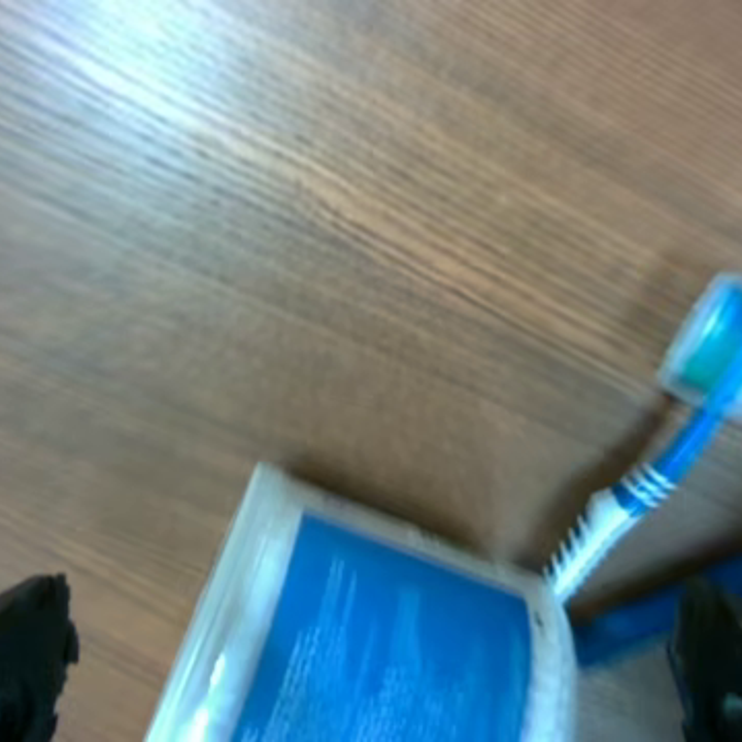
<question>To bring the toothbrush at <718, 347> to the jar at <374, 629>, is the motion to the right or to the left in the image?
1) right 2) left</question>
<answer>2)</answer>
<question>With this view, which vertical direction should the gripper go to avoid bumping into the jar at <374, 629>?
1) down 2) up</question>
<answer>2)</answer>
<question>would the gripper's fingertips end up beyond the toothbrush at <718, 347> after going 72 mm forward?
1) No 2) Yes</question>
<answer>1)</answer>
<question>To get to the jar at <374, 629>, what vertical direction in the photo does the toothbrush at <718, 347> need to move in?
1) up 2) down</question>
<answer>2)</answer>
